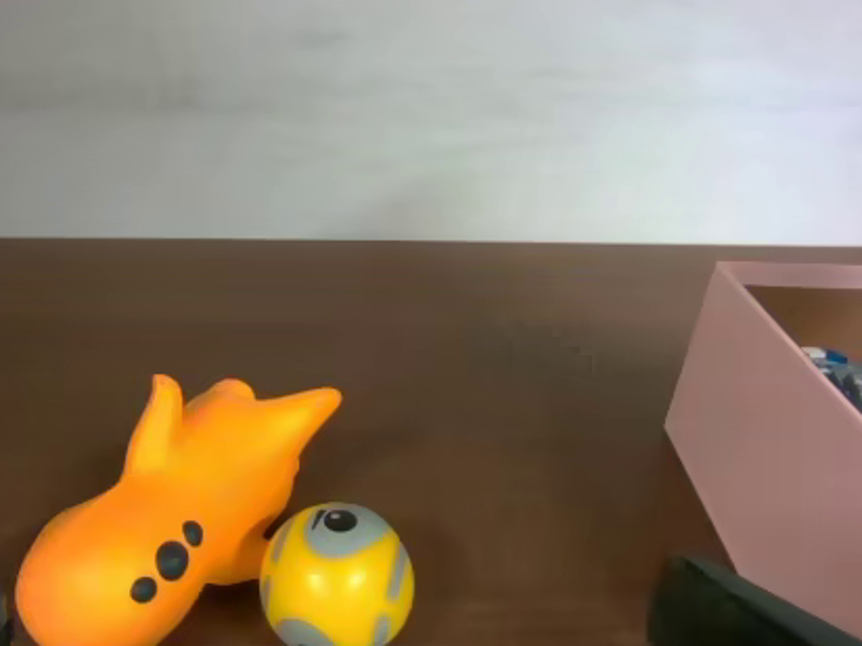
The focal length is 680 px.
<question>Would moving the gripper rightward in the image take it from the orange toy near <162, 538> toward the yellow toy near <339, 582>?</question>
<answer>yes</answer>
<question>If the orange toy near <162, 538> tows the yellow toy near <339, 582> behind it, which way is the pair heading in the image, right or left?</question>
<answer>left</answer>
